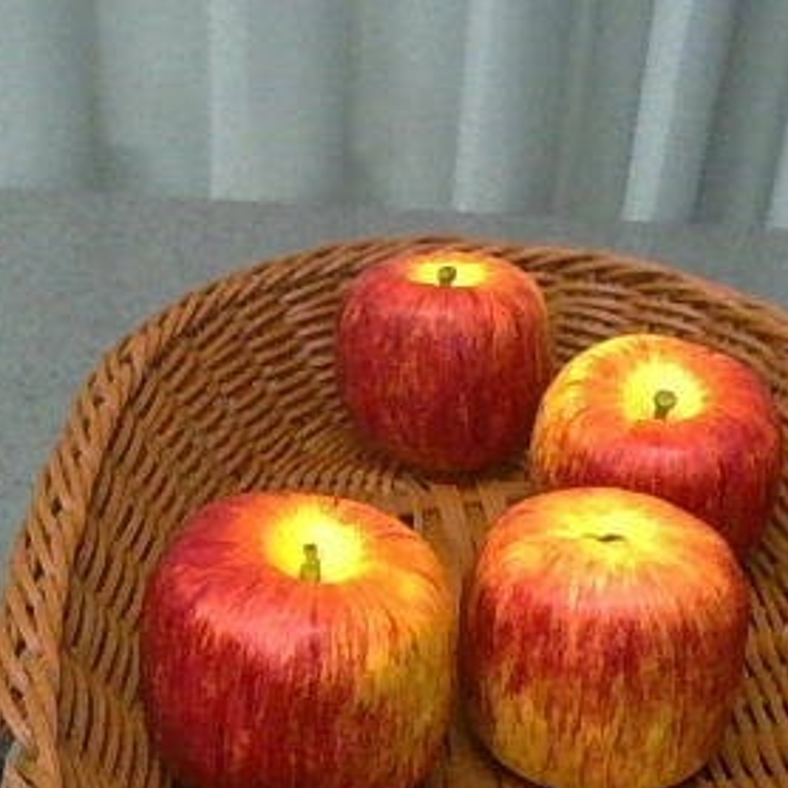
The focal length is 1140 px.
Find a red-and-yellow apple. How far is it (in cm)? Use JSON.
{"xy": [446, 327], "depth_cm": 34.1}
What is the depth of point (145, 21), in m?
0.647
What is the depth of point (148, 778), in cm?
24.3
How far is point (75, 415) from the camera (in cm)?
31.2
